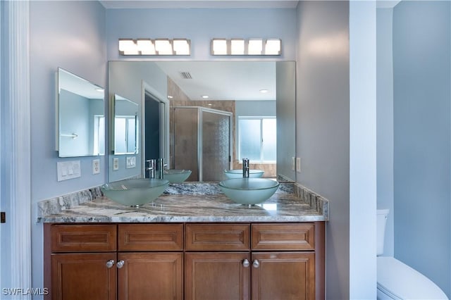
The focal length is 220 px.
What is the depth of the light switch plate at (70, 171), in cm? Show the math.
Endpoints: (56, 171), (80, 171)
Actual span: about 15.9 cm
Span in pixels = 80 - 56 = 24 px
Depth = focal length * actual span / span in pixels = 220 * 15.9 / 24 = 145.8 cm
